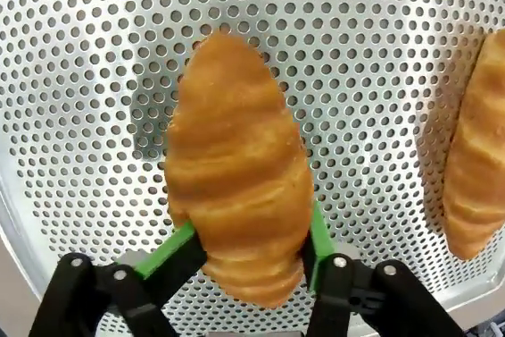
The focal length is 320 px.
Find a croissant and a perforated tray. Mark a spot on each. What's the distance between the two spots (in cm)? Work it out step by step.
Croissant: at (238, 175), depth ≈ 11.1 cm
Perforated tray: at (368, 8), depth ≈ 13.4 cm
Offset across the image ≈ 9.1 cm
Depth offset = 13.4 - 11.1 = 2.3 cm
Distance = √(offset across the image² + depth offset²) = √(9.1² + 2.3²) = 9.4 cm
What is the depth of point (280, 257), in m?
0.120
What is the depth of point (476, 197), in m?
0.141
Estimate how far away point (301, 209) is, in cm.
11.7
